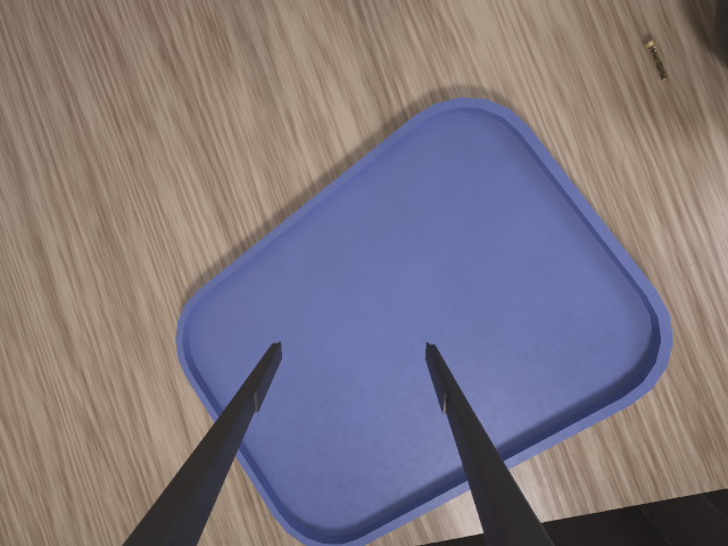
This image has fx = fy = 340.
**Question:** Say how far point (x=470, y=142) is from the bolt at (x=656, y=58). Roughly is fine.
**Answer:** They're about 12 cm apart.

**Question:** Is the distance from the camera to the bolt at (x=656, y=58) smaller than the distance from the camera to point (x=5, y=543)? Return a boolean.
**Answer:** True

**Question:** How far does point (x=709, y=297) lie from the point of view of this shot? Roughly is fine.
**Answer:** Close to 21 cm.

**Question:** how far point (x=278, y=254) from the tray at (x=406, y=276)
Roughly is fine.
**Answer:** I get 10 cm.

